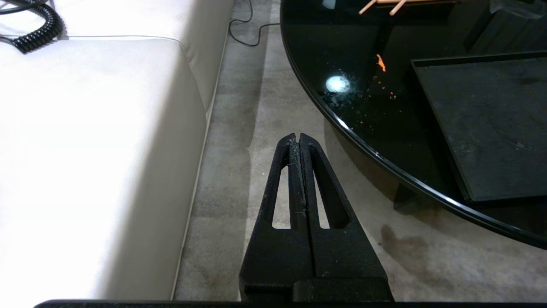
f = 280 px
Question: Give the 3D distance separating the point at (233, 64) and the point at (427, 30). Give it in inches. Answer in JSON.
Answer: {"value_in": 30.3}

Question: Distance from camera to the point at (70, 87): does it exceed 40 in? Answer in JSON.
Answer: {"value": false}

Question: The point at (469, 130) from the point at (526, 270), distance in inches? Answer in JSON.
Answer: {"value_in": 23.1}

